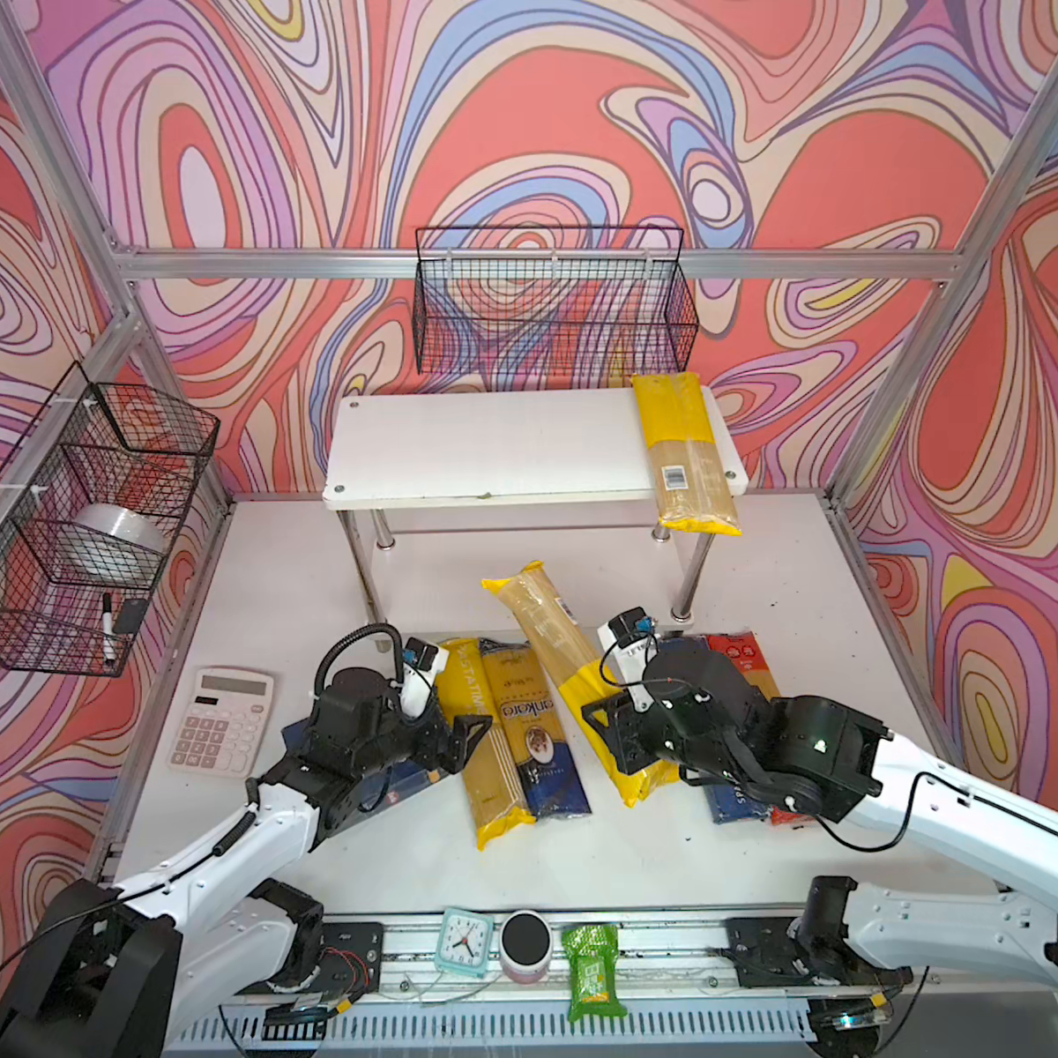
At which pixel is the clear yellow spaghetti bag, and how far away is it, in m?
(691, 483), 0.727 m
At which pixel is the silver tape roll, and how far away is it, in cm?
(107, 519), 75.2 cm
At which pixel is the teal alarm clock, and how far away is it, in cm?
(464, 936), 74.3 cm
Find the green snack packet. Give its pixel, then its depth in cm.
(594, 950), 74.3 cm
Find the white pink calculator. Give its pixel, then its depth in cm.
(221, 733), 90.4 cm
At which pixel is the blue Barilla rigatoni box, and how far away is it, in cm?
(411, 773), 82.5 cm
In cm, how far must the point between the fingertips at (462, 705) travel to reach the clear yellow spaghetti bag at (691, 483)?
40.2
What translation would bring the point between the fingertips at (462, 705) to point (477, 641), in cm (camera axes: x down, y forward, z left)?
-6.4, 15.8, -1.3
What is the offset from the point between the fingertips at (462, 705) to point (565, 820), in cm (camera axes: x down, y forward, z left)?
15.0, 0.0, -13.5
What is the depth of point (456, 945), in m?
0.74
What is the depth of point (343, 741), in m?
0.65
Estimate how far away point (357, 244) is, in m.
0.93
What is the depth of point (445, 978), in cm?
73.9
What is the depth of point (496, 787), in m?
0.85
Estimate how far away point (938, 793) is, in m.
0.45
